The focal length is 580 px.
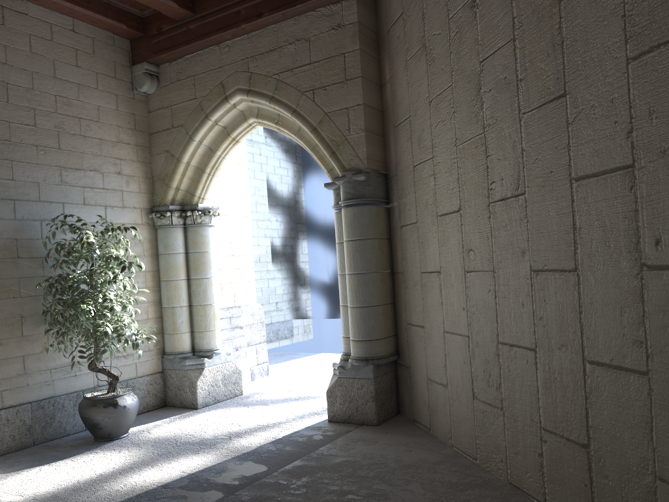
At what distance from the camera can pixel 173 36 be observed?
467 cm

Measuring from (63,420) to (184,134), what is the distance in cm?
243

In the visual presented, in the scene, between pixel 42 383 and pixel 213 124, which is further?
pixel 213 124

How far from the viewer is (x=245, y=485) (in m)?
3.00

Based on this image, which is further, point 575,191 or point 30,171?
point 30,171

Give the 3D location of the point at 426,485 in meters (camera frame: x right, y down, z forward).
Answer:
(0.45, 1.02, 2.84)

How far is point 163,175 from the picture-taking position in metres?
4.99

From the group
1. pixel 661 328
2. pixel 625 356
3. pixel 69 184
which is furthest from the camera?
pixel 69 184

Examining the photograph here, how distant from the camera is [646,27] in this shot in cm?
179

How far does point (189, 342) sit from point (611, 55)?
401cm

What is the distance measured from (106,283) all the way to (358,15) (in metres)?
2.52

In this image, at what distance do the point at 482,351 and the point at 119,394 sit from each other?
253cm

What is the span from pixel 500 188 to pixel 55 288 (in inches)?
116

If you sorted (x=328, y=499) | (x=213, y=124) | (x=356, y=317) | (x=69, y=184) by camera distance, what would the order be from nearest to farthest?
(x=328, y=499), (x=356, y=317), (x=69, y=184), (x=213, y=124)

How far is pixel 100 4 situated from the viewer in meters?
4.48

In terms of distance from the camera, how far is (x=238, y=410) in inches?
185

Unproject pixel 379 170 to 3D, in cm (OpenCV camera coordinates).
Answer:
(32, -76, 411)

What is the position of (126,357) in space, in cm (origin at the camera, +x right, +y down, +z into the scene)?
(-170, 65, 474)

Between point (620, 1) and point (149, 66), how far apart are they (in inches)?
157

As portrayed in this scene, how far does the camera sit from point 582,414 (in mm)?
2215

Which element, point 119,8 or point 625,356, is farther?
point 119,8

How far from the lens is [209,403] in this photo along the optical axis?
4.96 metres

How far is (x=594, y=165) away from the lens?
2057 millimetres
